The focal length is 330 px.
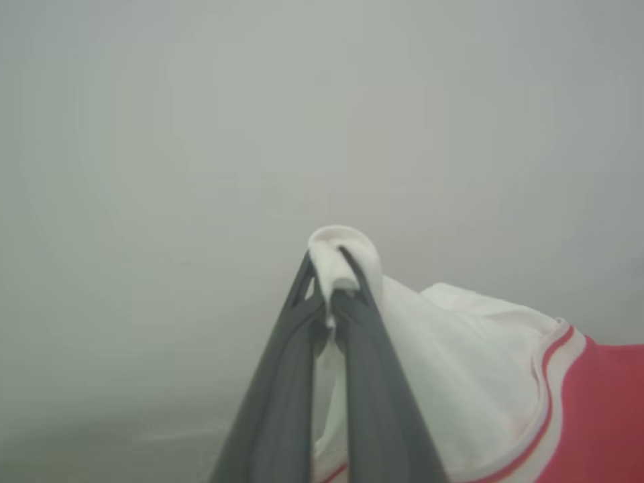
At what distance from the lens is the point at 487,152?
1.527 feet

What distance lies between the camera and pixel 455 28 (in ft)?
1.265

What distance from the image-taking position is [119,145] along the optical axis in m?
0.424

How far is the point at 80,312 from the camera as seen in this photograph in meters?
0.459

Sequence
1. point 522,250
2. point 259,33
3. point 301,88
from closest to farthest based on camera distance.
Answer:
point 259,33, point 301,88, point 522,250

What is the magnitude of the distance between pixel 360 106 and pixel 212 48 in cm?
18.8

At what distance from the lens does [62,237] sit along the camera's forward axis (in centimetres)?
45.1

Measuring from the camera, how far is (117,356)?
48.3 cm

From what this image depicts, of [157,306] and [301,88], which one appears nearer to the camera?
[301,88]

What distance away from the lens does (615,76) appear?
421mm

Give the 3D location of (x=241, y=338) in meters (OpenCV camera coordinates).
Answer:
(-0.129, 0.154, 0.541)

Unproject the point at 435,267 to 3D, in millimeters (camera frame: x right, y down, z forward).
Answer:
(184, 43, 526)

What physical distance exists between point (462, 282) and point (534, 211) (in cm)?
16.3

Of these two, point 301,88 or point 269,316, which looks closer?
point 301,88

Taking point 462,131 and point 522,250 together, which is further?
point 522,250

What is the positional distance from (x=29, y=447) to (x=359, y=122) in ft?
1.797

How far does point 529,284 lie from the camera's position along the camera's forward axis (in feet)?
1.821

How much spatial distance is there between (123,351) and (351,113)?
0.460 m

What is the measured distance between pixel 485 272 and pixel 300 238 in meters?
0.316

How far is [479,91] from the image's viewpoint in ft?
1.410

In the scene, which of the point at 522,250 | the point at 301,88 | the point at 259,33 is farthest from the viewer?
the point at 522,250

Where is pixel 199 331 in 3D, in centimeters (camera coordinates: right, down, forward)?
(-18.6, 13.7, 52.0)

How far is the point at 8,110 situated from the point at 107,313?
276 millimetres
